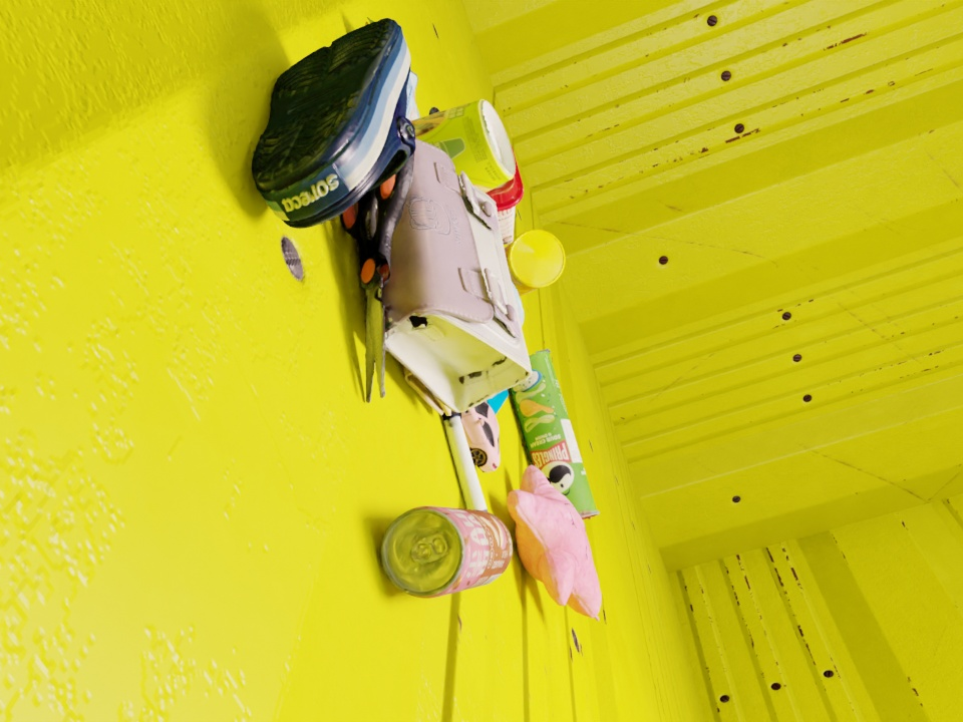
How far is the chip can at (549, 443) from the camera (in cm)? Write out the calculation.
Edges: (532, 354), (583, 518)
Actual size parallel to the image plane ≈ 23.4 cm
Size in the image = √((583 − 532)² + (518 − 354)²) = 172 px
Focal length ≈ 920 px
Distance from the camera = focal length × actual size ÷ size in the image = 920 × 23.4 ÷ 172 = 125.2 cm
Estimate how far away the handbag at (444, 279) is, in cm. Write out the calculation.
Edges: (435, 146), (447, 416)
Actual size parallel to the image plane ≈ 22.7 cm
Size in the image = √((447 − 435)² + (416 − 146)²) = 270 px
Distance from the camera = focal length × actual size ÷ size in the image = 920 × 22.7 ÷ 270 = 77.3 cm
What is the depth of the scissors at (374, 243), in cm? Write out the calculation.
Edges: (402, 117), (365, 401)
Actual size parallel to the image plane ≈ 21.8 cm
Size in the image = √((402 − 365)² + (401 − 117)²) = 286 px
Distance from the camera = focal length × actual size ÷ size in the image = 920 × 21.8 ÷ 286 = 70.1 cm
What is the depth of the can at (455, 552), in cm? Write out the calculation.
Edges: (380, 551), (513, 551)
Actual size parallel to the image plane ≈ 9.2 cm
Size in the image = 513 − 380 = 133 px
Distance from the camera = focal length × actual size ÷ size in the image = 920 × 9.2 ÷ 133 = 63.6 cm
